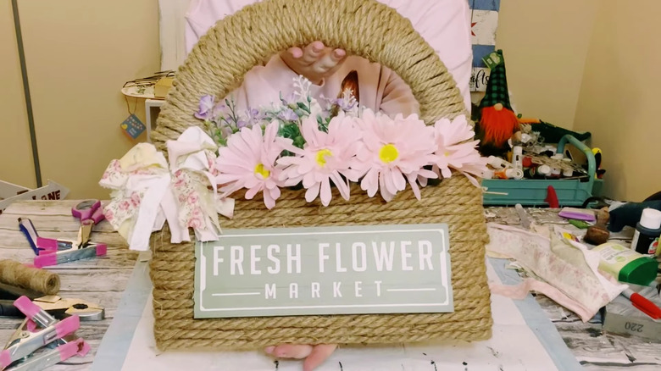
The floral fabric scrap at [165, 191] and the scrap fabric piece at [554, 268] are 521 millimeters apart.
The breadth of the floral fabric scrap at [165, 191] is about 129 millimeters.
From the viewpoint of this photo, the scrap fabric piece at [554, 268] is 1025 millimeters away.
